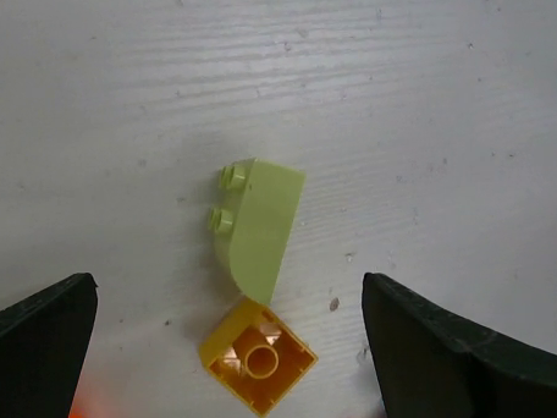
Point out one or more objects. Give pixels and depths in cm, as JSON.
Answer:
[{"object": "upturned yellow-orange brick", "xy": [255, 359], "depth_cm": 17.7}, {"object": "yellow-green sloped brick", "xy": [259, 226], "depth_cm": 16.0}]

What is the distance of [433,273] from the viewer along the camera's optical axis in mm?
217

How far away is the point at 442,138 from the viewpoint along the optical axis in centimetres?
21.4

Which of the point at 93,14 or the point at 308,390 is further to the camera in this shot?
the point at 308,390

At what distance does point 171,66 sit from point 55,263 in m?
0.084

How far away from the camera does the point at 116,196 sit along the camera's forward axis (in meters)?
0.174

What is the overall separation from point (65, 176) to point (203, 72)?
0.210 ft

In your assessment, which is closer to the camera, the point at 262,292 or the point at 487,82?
the point at 262,292

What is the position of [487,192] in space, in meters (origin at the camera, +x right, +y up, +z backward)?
(0.094, 0.007, -0.223)

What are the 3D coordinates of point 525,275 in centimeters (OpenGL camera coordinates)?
(11.7, -3.2, -23.3)

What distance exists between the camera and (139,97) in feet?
0.573

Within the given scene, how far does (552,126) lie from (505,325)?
95 millimetres

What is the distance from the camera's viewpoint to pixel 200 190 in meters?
0.184

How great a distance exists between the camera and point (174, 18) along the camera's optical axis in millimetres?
177

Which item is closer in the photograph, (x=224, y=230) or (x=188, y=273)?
(x=224, y=230)

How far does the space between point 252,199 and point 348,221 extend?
59mm

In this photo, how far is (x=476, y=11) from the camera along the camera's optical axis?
0.214 metres

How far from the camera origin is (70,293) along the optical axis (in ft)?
0.411
